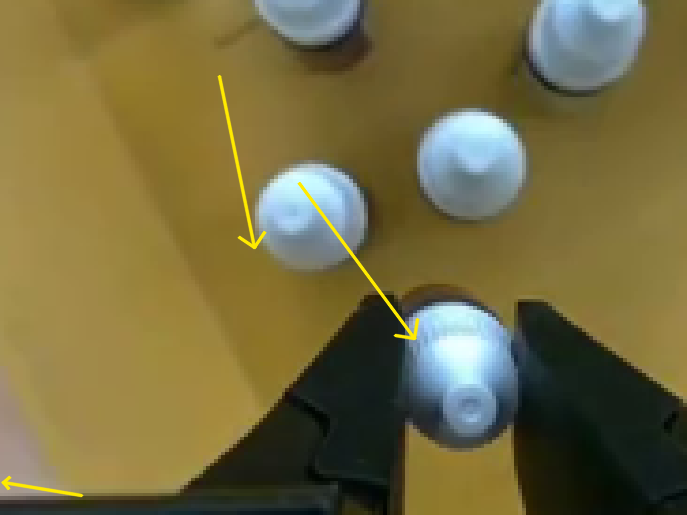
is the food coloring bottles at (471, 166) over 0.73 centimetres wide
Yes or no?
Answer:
yes
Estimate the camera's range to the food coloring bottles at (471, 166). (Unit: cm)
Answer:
~12.8 centimetres
